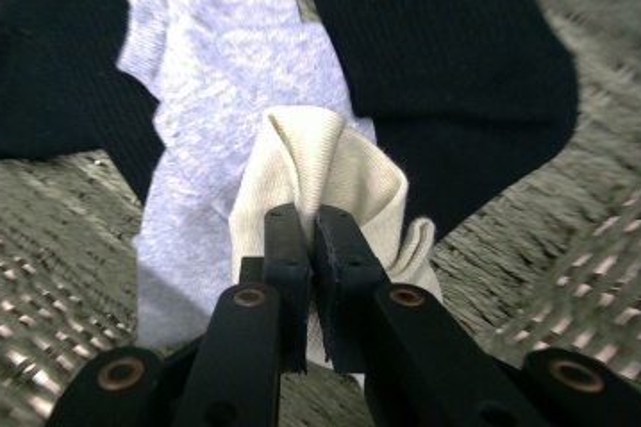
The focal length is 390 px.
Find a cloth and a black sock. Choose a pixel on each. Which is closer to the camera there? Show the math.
Cloth: at (459, 70), depth ≈ 14.6 cm
Black sock: at (58, 104), depth ≈ 16.7 cm
Comparison: 14.6 < 16.7
Closer to the camera: cloth
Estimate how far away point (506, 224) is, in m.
0.16
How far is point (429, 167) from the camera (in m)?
0.16
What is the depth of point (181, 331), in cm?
16.4
